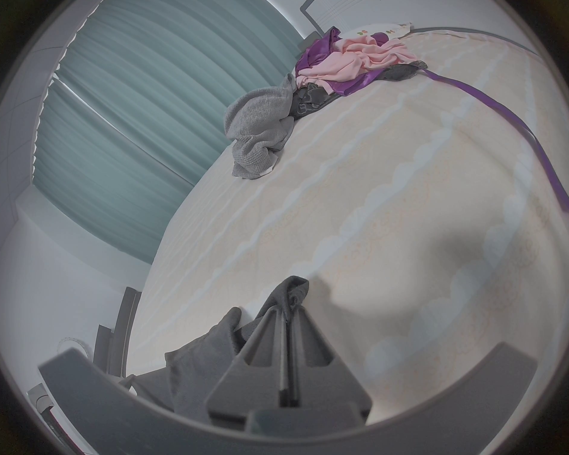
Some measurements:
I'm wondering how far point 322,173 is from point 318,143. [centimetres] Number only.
7.0
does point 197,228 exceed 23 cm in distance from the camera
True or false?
True.
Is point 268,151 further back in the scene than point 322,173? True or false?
True.
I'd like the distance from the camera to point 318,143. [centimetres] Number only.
19.4
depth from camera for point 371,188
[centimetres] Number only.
10.8
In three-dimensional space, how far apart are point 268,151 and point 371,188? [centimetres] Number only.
19.4
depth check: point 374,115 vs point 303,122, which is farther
point 303,122
